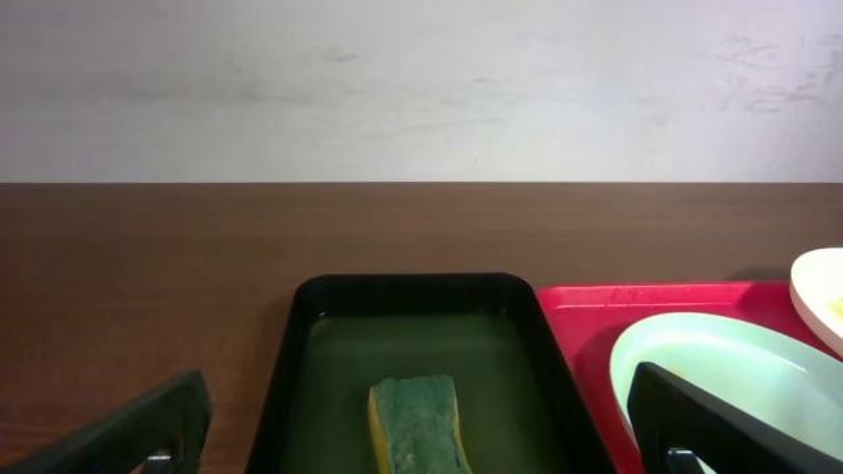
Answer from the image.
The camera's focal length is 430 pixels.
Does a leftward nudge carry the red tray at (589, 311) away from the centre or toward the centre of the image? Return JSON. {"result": "toward the centre"}
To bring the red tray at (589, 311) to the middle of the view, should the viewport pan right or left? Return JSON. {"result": "right"}
